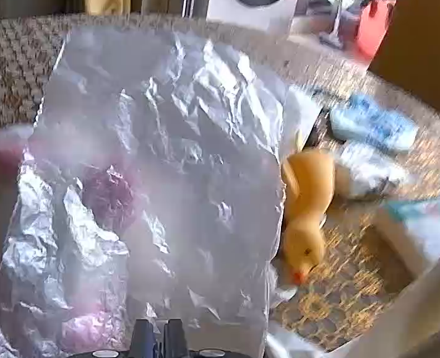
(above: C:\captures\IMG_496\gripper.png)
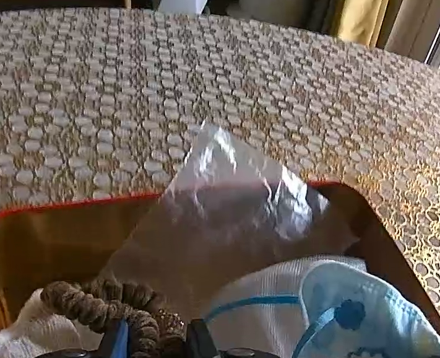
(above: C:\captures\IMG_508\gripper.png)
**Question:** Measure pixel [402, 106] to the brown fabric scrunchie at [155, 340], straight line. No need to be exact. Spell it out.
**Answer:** forty-one centimetres

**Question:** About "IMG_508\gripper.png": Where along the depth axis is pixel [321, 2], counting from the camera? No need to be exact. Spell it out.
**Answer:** one hundred fifty-six centimetres

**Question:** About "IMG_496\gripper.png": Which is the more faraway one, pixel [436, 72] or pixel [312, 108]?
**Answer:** pixel [436, 72]

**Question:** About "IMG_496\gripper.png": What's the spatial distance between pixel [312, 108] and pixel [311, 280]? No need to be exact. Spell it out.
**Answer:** eighteen centimetres

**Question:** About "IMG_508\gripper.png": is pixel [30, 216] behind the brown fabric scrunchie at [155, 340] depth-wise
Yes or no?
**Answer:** yes

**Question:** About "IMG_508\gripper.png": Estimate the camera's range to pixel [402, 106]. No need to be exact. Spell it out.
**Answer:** forty-six centimetres

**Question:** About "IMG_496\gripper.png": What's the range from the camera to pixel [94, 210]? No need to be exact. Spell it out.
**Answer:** fifteen centimetres

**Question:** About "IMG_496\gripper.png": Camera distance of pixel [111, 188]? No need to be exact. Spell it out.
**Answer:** sixteen centimetres

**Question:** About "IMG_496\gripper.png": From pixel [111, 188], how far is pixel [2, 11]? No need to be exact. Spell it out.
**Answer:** one hundred seventy-nine centimetres

